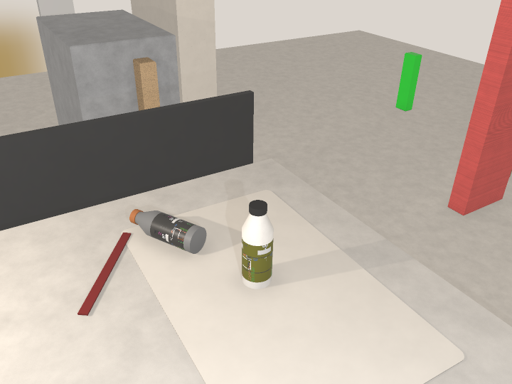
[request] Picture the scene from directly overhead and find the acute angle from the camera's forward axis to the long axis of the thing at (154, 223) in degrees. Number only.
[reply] 60
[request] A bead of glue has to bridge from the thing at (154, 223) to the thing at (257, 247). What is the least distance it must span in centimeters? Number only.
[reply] 11
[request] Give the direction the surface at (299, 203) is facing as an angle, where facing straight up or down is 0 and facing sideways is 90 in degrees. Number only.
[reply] 0
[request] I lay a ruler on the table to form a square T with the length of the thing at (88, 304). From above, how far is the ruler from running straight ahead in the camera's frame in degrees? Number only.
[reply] 85
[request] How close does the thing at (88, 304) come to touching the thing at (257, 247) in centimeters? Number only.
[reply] 24
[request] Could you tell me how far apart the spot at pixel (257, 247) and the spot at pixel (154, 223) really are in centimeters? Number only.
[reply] 24
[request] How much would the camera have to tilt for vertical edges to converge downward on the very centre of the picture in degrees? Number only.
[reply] 60
